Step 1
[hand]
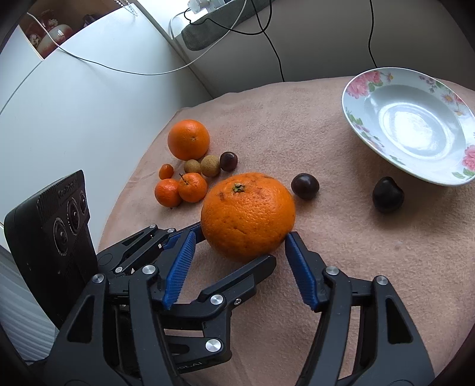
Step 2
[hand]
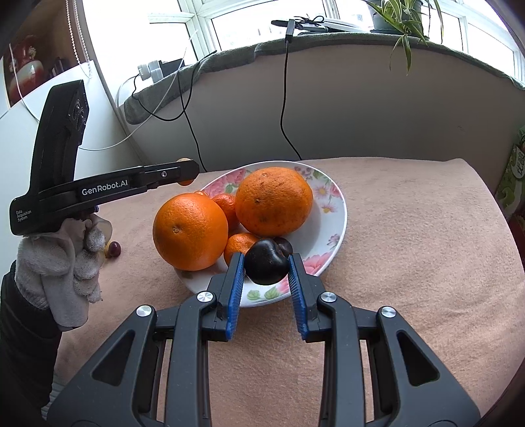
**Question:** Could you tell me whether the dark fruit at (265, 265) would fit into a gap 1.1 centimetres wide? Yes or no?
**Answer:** no

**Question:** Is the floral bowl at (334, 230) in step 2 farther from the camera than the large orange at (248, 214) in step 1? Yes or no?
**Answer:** yes

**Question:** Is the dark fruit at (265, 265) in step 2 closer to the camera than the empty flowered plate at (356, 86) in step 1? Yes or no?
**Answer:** yes

